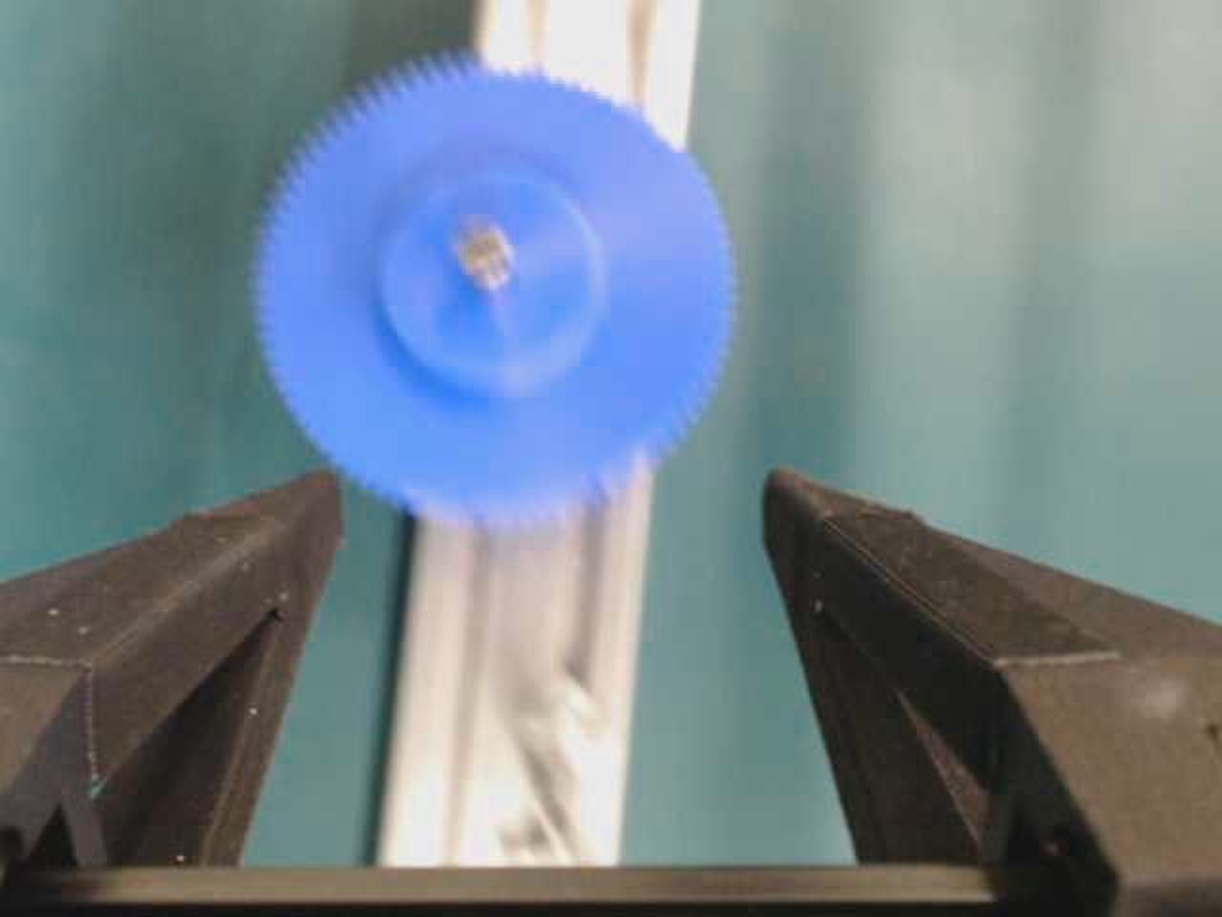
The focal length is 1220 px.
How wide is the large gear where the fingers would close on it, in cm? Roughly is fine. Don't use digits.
eleven centimetres
